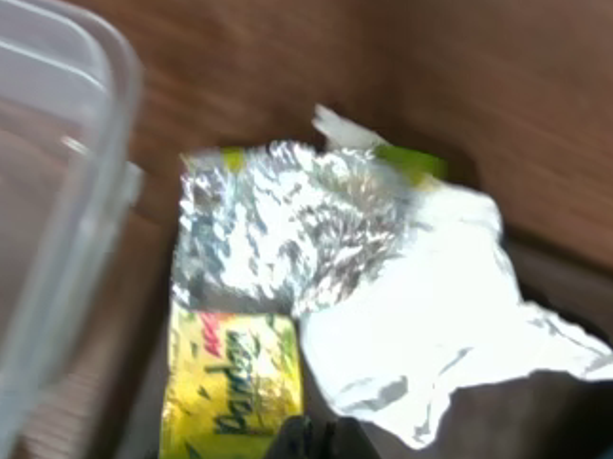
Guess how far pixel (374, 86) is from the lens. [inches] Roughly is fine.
It's 11 in away.
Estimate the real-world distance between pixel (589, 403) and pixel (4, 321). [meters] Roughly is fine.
It's about 0.25 m.
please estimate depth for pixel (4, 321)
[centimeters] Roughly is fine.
Roughly 24 cm from the viewpoint.
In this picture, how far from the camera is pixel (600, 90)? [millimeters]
I'd estimate 293 mm.
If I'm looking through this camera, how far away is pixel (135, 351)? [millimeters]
The depth is 246 mm.
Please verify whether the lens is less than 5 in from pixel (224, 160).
No.
